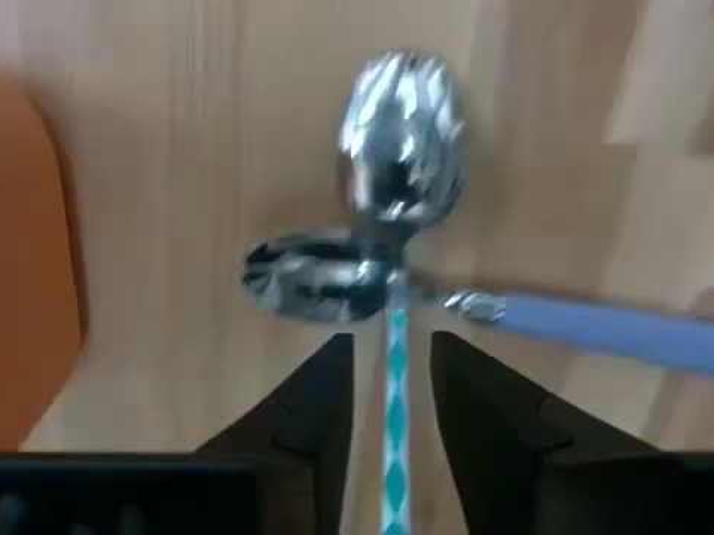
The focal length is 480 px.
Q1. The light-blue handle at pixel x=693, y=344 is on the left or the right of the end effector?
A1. Right, as far as I can tell.

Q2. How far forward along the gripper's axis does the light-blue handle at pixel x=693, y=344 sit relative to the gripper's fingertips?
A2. Close to 3.8cm.

